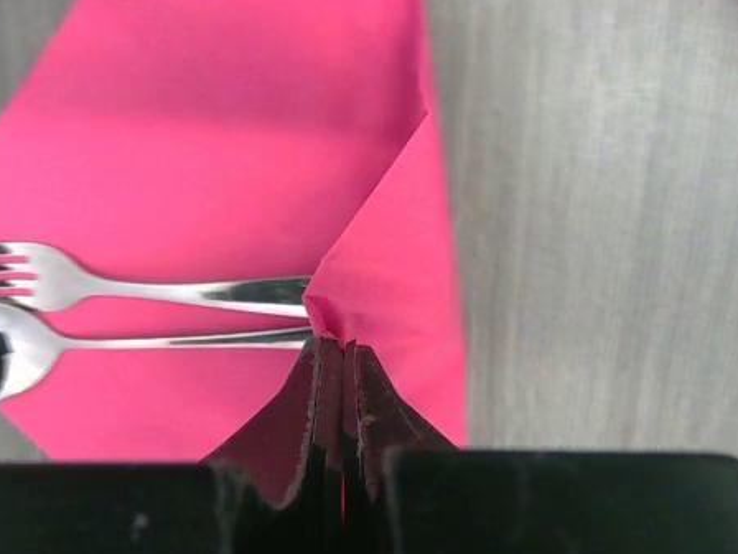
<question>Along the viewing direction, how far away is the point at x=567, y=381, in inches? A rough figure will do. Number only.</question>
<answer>8</answer>
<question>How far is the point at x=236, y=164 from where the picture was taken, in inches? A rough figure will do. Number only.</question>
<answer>7</answer>
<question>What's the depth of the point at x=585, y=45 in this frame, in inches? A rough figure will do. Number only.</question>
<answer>7</answer>
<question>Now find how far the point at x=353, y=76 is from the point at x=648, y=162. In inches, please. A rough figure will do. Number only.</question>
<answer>3</answer>
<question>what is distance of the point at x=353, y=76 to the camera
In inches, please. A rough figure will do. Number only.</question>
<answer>7</answer>
